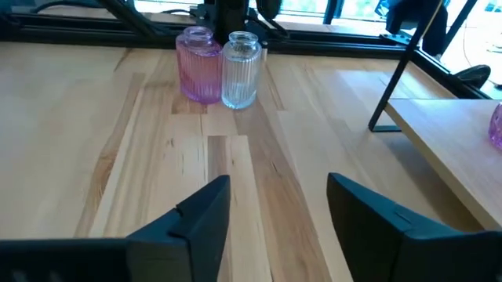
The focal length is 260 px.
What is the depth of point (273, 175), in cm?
25.4
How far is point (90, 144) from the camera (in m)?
0.256
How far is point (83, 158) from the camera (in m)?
0.242
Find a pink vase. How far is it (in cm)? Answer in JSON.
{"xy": [198, 48], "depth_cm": 29.3}
